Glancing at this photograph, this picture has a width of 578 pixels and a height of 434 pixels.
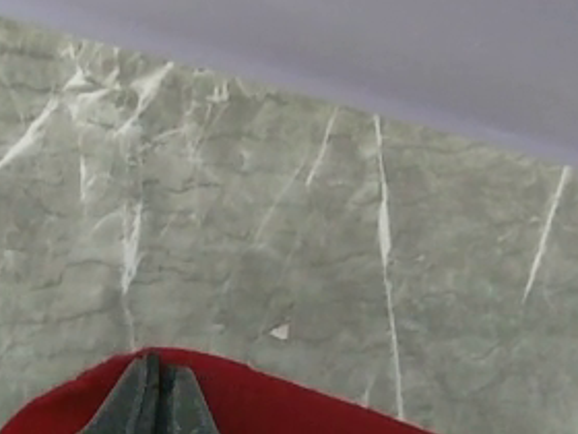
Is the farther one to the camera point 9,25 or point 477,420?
point 477,420

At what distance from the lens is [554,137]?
14.06 inches

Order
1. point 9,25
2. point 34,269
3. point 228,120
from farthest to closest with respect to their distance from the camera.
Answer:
point 228,120
point 9,25
point 34,269

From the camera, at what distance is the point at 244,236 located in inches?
11.54

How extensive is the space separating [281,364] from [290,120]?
9.3 centimetres

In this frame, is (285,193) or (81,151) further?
(285,193)

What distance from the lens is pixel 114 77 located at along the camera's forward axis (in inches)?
11.45

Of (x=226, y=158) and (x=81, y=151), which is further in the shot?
(x=226, y=158)

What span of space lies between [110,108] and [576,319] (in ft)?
0.676

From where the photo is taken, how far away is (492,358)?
32.1cm

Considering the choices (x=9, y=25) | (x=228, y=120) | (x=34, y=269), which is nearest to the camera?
(x=34, y=269)

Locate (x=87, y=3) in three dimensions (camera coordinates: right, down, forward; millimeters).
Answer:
(-71, -74, 283)

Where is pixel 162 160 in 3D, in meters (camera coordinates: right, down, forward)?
(-0.046, -0.020, 0.289)

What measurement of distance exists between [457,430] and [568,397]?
5.5cm

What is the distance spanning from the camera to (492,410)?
1.030 feet

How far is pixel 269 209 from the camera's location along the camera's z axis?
11.81 inches

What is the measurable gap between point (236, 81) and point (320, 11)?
0.142 ft

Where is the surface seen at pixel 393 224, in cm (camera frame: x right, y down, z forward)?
(3.9, 0.3, 32.0)

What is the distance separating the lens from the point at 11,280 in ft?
0.836

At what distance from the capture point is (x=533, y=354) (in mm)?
329

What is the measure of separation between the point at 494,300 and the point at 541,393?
0.041 m

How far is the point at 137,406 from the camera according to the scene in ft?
0.378
